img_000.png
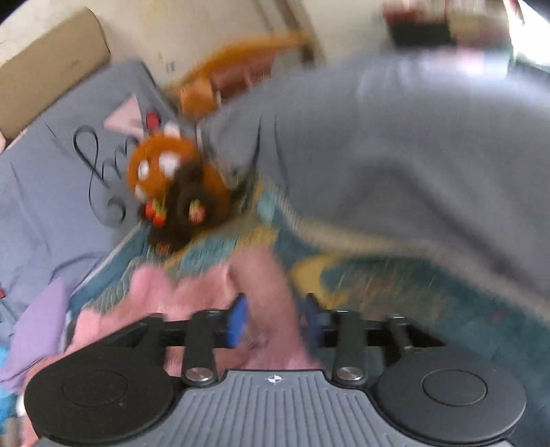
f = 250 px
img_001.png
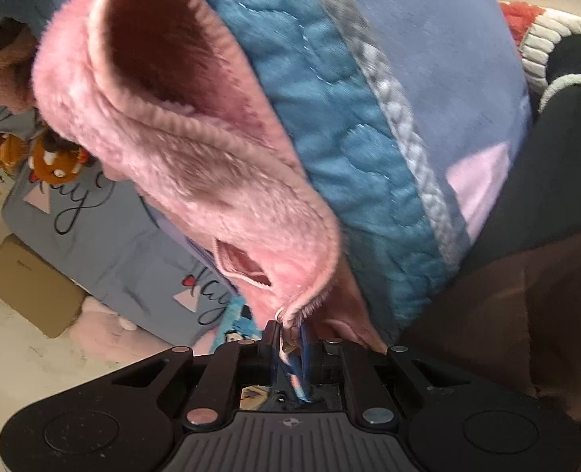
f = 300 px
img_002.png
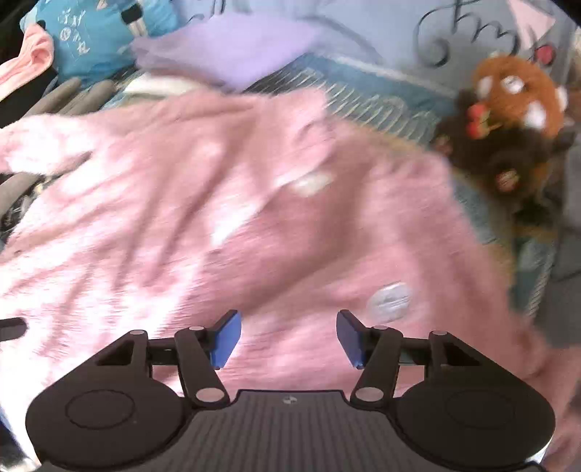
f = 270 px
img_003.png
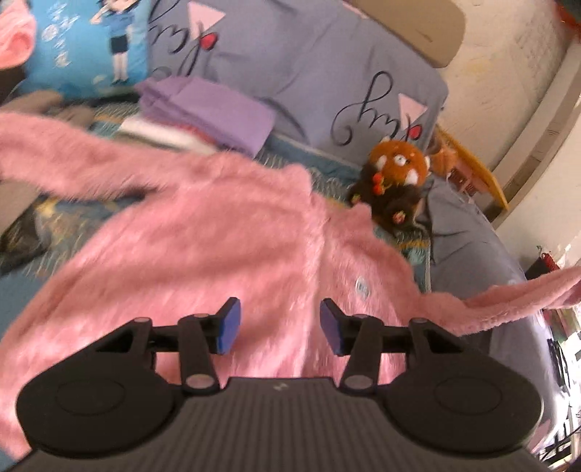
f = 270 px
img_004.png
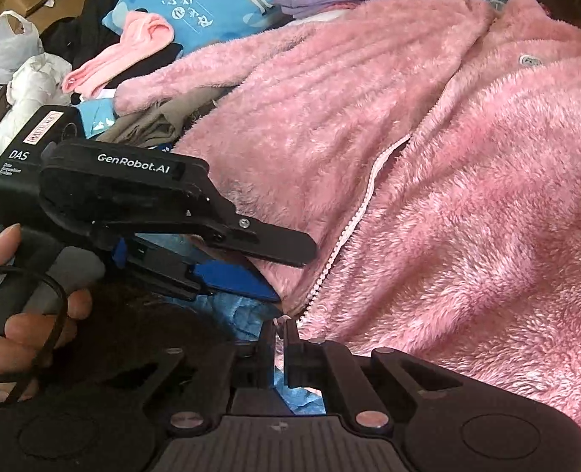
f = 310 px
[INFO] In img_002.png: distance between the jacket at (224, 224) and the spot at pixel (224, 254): 24 millimetres
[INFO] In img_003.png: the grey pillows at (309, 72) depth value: 563 millimetres
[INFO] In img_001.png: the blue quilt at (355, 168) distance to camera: 106 millimetres
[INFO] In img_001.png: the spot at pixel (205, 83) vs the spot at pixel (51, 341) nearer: The spot at pixel (205, 83)
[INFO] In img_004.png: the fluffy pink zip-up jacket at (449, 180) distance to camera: 179 millimetres
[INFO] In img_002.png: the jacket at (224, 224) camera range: 189 millimetres
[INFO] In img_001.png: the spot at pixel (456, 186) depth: 115 millimetres
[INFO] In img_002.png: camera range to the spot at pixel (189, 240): 182 millimetres
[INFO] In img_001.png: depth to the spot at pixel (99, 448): 35 millimetres
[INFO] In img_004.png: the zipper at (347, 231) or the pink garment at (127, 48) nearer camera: The zipper
